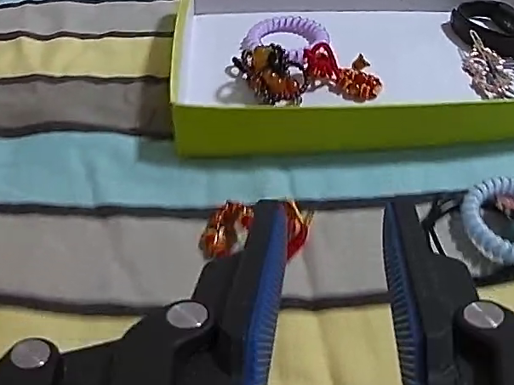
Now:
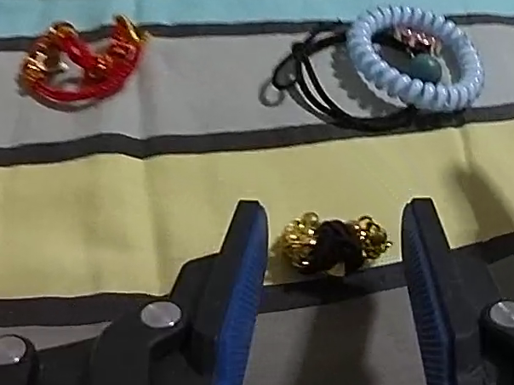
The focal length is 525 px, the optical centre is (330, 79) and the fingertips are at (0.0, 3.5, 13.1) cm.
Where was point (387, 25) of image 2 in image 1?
[491, 195]
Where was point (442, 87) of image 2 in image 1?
out of view
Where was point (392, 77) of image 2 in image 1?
[497, 244]
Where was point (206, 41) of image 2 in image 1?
[351, 215]
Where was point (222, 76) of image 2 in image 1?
[367, 245]
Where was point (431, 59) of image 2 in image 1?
out of view
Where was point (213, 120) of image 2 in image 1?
[364, 281]
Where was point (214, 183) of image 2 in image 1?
[370, 330]
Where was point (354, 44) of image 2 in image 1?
[467, 216]
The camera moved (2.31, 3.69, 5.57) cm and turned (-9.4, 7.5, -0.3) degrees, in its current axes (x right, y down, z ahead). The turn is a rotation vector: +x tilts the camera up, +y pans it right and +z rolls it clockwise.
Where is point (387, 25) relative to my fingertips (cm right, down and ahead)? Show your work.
In image 1: (491, 195)
Lens distortion: too large to triangulate
Estimated depth ≈ 20.1 cm
Right of the camera = (x - centre x) × depth / focal length = (387 - 330) × 20.1 / 525 = 2.2 cm
Down from the camera = (y - centre y) × depth / focal length = (25 - 79) × 20.1 / 525 = -2.1 cm
Offset = (right, down, depth) - fingertips = (2.2, -2.1, 20.1) - (0.0, 3.5, 13.1) = (2.2, -5.6, 7.0) cm
Would closing now pinch that exact spot? no
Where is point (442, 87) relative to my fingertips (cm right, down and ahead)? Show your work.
In image 1: out of view, so can't triangulate
Estimated depth ≈ 18.0 cm
Right of the camera = (x - centre x) × depth / focal length = (442 - 330) × 18.0 / 525 = 3.8 cm
Down from the camera = (y - centre y) × depth / focal length = (87 - 79) × 18.0 / 525 = 0.3 cm
Offset = (right, down, depth) - fingertips = (3.8, 0.3, 18.0) - (0.0, 3.5, 13.1) = (3.8, -3.2, 4.9) cm
Would closing now pinch that exact spot? no
